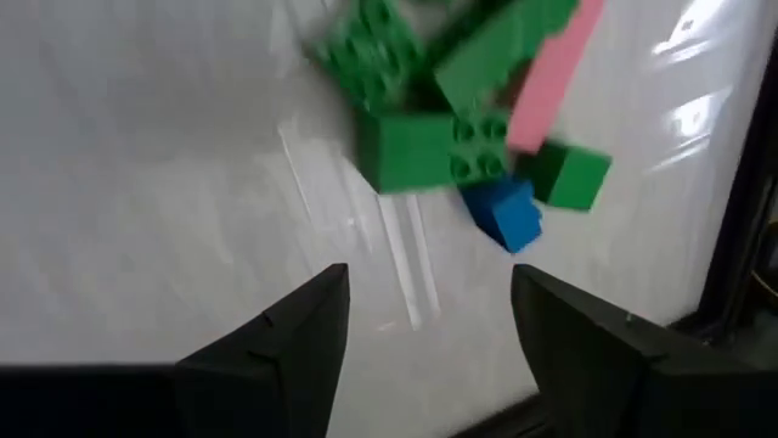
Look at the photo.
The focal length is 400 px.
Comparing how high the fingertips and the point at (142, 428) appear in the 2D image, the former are higher.
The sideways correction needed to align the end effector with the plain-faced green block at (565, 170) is 7.1 centimeters right.
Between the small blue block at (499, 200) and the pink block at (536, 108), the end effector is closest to the small blue block.
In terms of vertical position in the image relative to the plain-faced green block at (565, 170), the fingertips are further down.
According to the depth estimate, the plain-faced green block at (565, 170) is 18.3 centimeters from the camera.
